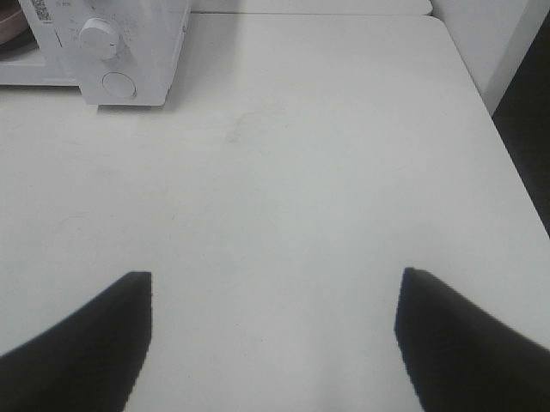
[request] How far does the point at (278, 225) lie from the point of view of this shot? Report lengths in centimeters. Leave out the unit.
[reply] 42
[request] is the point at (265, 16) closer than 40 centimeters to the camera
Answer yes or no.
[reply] No.
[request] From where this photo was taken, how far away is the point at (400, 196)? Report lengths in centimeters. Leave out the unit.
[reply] 45
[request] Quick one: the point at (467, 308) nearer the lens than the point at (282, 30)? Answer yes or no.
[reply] Yes.
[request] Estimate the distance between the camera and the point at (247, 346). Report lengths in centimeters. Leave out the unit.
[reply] 34
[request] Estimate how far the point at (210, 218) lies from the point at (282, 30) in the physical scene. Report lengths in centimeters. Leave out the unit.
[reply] 36
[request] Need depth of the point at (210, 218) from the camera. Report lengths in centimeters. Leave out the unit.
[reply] 42
